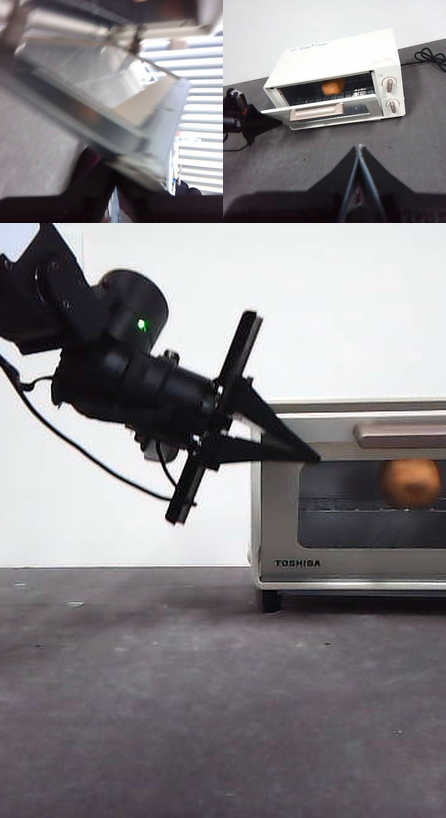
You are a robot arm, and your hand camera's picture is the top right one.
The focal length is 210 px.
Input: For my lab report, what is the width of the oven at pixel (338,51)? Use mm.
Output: 358 mm
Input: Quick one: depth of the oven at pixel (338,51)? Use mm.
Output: 604 mm
